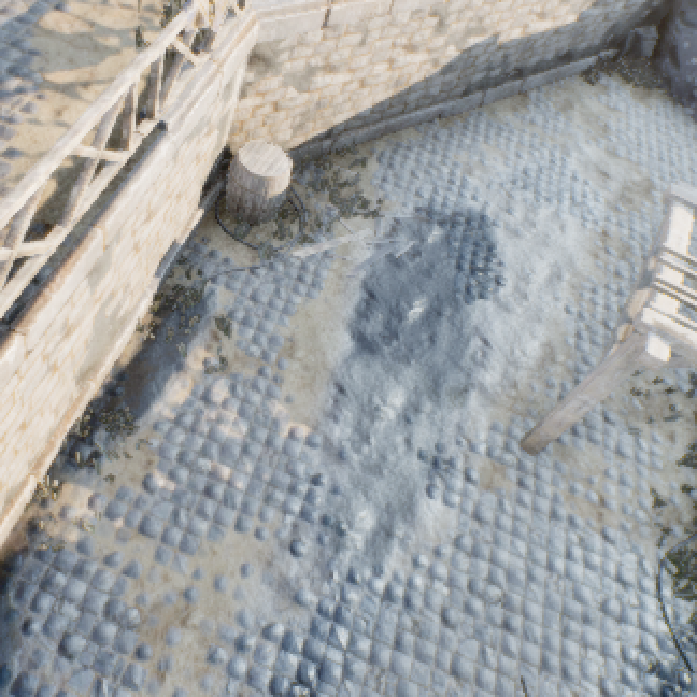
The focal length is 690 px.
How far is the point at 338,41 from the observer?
11.0 metres

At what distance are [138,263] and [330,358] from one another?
10.9 ft

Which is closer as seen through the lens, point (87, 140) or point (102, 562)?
point (87, 140)

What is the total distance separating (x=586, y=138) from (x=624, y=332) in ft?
27.4

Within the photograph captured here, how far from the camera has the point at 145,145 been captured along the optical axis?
7263 millimetres

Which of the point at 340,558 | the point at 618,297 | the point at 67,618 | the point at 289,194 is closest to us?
the point at 67,618

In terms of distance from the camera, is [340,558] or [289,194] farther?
[289,194]

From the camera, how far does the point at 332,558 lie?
8895mm

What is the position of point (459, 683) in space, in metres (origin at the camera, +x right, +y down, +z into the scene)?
(1.18, 3.79, 8.61)

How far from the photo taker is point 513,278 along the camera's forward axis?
12.9 m

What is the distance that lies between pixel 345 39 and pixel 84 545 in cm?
859

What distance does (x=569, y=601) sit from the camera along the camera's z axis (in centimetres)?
967

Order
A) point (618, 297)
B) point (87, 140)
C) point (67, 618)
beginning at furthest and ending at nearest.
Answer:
point (618, 297)
point (67, 618)
point (87, 140)

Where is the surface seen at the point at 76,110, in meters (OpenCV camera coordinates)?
(-3.10, -2.70, 7.23)

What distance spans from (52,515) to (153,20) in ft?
21.3

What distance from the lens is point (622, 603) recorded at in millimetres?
9913

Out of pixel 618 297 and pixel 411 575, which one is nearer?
pixel 411 575

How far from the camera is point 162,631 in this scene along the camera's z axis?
7764 millimetres

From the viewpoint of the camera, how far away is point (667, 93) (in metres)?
18.7

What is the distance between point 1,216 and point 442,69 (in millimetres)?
11151

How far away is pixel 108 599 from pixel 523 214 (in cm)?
1036

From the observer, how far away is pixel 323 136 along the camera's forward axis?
508 inches

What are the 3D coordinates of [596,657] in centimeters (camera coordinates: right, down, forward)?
(292, 370, 937)
